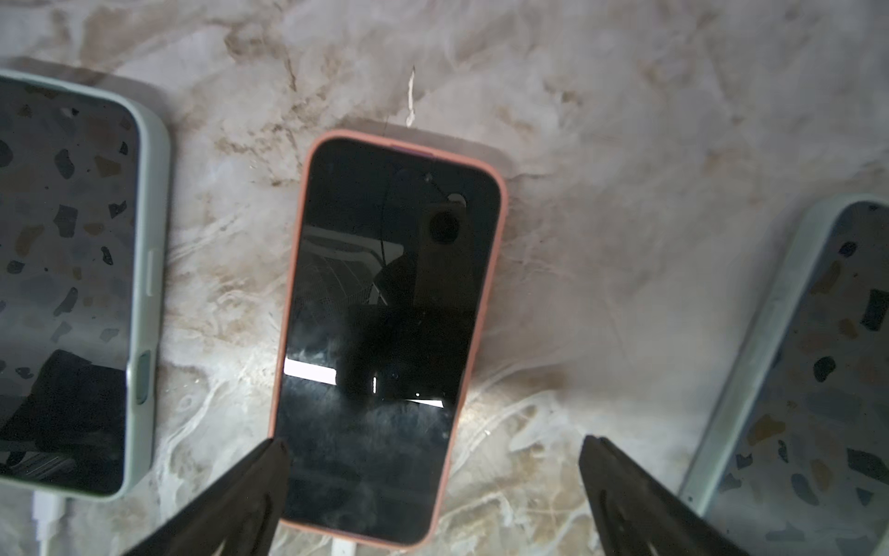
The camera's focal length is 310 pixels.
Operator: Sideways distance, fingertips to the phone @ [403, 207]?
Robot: left: 1.4 centimetres
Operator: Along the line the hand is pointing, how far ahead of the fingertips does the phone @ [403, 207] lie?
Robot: 4.9 centimetres
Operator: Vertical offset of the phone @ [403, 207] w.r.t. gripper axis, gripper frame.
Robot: up: 5.8 centimetres
